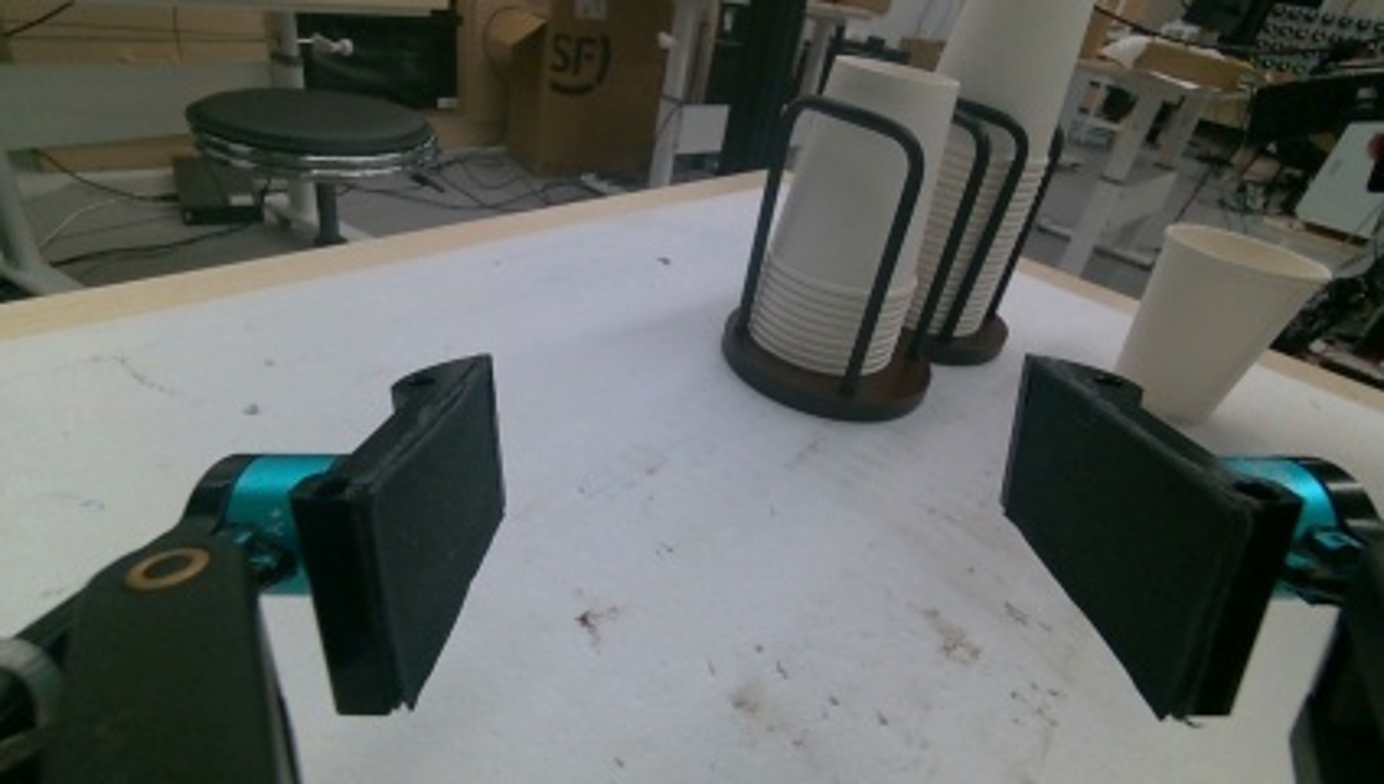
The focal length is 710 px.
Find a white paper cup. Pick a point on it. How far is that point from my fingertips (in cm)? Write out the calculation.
Where the fingertips would meet: pixel (756, 431), depth ≈ 11.2 cm
White paper cup: pixel (1232, 285), depth ≈ 34.5 cm
Forward = object depth - fingertip depth = 34.5 - 11.2 = 23.3 cm
Right of the fingertips ≈ 25.7 cm
Down from the fingertips ≈ -5.7 cm
Distance = sqrt(forward^2 + right^2 + down^2) = sqrt(23.3^2 + 25.7^2 + (-5.7)^2) = 35.2 cm
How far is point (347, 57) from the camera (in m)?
2.302
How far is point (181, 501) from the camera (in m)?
0.217
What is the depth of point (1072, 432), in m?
0.090
